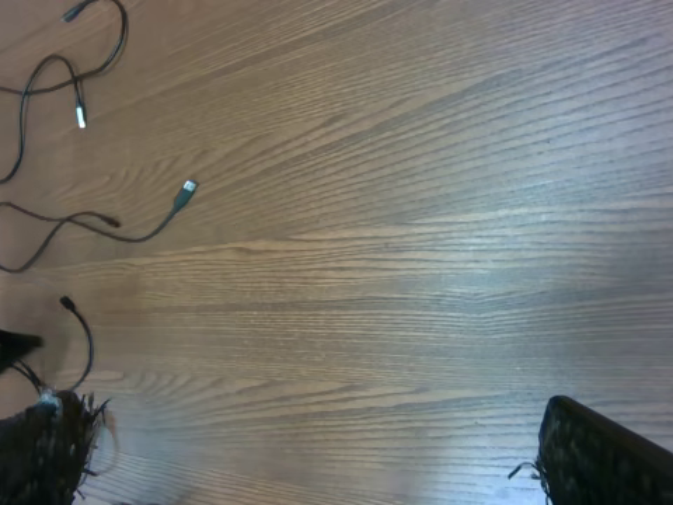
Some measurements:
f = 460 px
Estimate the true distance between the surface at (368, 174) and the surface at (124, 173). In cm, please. Around 36.6 cm
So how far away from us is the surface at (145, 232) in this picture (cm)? Around 60.9 cm
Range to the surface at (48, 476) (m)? Around 0.079 m
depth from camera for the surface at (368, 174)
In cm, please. Around 46.3 cm
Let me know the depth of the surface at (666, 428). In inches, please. Around 14.3 in
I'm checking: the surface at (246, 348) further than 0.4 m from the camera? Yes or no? Yes
